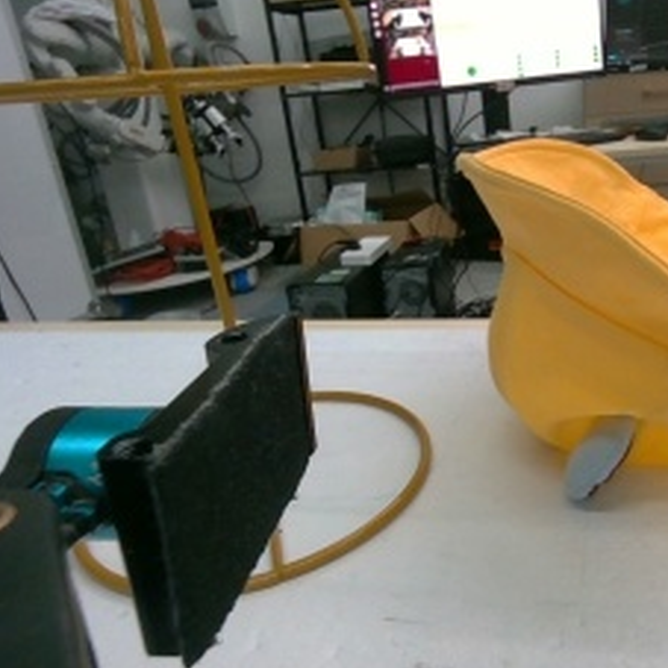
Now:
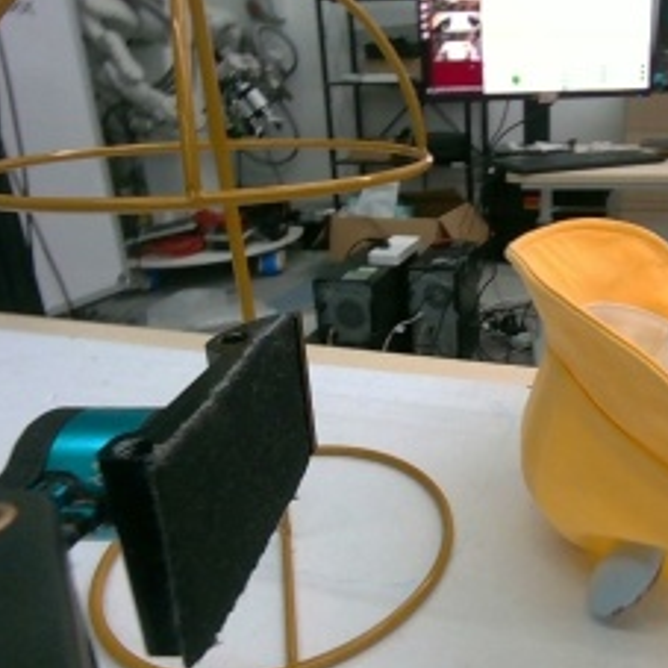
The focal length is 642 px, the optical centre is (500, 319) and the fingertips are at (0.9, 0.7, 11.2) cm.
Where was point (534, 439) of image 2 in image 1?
[498, 336]
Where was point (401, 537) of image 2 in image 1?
[381, 459]
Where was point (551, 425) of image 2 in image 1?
[513, 315]
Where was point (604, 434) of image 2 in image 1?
[562, 308]
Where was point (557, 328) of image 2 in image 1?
[508, 210]
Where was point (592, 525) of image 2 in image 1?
[561, 410]
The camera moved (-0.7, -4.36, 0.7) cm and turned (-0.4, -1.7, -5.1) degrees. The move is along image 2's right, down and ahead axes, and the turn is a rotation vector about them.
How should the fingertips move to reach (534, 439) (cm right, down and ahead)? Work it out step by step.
In image 1: (498, 336)
Lens distortion: small
With the camera's turn undone = (498, 336) rotated by (0.4, 1.7, 5.1) degrees = (516, 332)
Parallax in y = 332 − 439 = -107 px
Pixels from centre = 332 − 319 = 13 px
Depth = (focal length × move down − pixels from centre × move ahead) / parallax = (642 × (-4.36) − 13 × 0.7) / (-107) = (-2799.12 − 9.1) / (-107) = -2808.22 / (-107) = 26.2 cm
Right of the camera = (x − centre x) × depth / focal length = (534 − 500) × 26.2 / 642 = 1.4 cm
Down from the camera = (y − centre y) × depth / focal length = (439 − 319) × 26.2 / 642 = 4.9 cm
From the fingertips = (right, down, depth) − fingertips = (1.4, 4.9, 26.2) − (0.9, 0.7, 11.2) = (0.5, 4.2, 15.0) cm
If I closed now, would that point be between the fingertips? no
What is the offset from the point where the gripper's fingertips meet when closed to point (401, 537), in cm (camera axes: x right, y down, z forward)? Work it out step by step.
In image 1: (381, 459)
Lens distortion: small
With the camera's turn undone = (381, 459) rotated by (0.4, 1.7, 5.1) degrees = (389, 443)
Parallax in y = 443 − 537 = -94 px
Pixels from centre = 443 − 319 = 124 px
Depth = (focal length × move down − pixels from centre × move ahead) / parallax = (642 × (-4.36) − 124 × 0.7) / (-94) = (-2799.12 − 86.8) / (-94) = -2885.92 / (-94) = 30.7 cm
Right of the camera = (x − centre x) × depth / focal length = (401 − 500) × 30.7 / 642 = -4.7 cm
Down from the camera = (y − centre y) × depth / focal length = (537 − 319) × 30.7 / 642 = 10.4 cm
From the fingertips = (right, down, depth) − fingertips = (-4.7, 10.4, 30.7) − (0.9, 0.7, 11.2) = (-5.6, 9.7, 19.5) cm
If I closed now, would that point be between the fingertips? no
